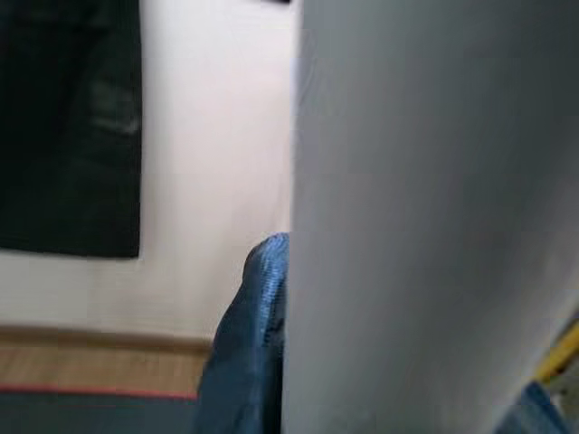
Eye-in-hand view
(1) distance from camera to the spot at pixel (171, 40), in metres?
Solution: 0.467 metres
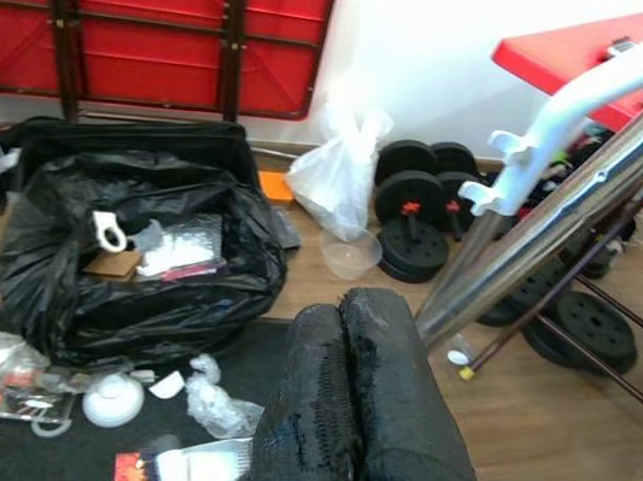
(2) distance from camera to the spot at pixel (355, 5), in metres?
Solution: 1.149 metres
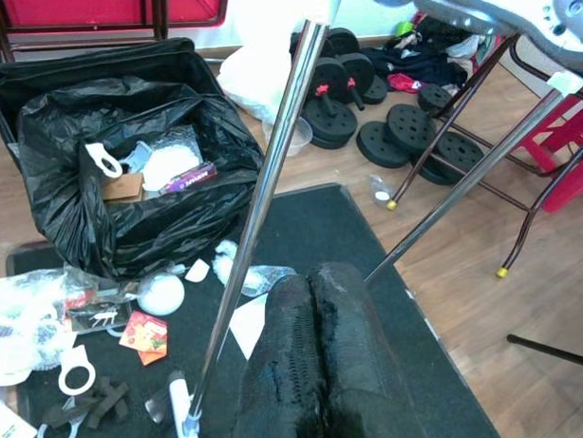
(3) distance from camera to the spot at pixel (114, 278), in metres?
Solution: 0.700 metres
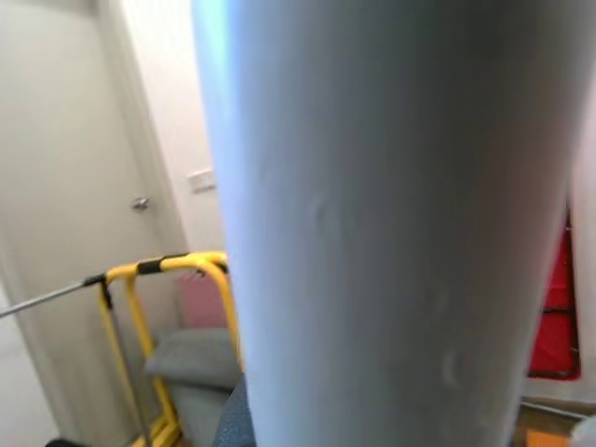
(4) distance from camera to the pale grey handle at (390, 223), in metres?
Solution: 0.040 metres
